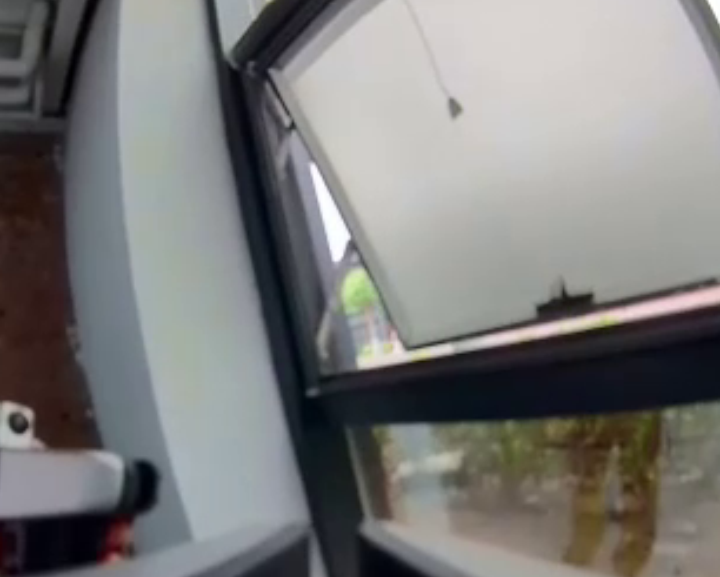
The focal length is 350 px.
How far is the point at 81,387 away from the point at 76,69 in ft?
4.77

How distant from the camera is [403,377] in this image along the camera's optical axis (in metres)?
0.52

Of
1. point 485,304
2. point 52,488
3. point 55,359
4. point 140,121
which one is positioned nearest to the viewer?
point 52,488

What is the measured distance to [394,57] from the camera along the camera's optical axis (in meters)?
0.69

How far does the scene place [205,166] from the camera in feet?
2.29

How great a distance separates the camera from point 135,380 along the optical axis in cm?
56.3

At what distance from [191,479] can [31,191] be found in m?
1.71

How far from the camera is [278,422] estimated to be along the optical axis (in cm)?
64.8

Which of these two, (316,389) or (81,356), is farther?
(81,356)

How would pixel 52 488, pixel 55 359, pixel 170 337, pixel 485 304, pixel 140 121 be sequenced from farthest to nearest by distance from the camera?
pixel 55 359 > pixel 485 304 > pixel 140 121 > pixel 170 337 > pixel 52 488

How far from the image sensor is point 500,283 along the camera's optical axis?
738mm

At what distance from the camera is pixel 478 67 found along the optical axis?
2.026ft

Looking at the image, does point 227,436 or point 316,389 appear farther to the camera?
point 316,389

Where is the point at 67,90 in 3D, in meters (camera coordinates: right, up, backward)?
(-1.437, 1.078, -1.395)

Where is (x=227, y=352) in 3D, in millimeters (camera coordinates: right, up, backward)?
(-244, -113, -613)

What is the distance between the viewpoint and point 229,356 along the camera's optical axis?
0.61 m

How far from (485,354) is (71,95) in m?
2.00

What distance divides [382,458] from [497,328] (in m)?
0.39

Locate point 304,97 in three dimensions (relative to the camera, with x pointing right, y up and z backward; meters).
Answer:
(-0.128, 0.472, -0.837)

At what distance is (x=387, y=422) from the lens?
557 mm

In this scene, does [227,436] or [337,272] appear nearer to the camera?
[227,436]

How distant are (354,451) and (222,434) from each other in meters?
0.30

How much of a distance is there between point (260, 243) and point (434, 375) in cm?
43.4
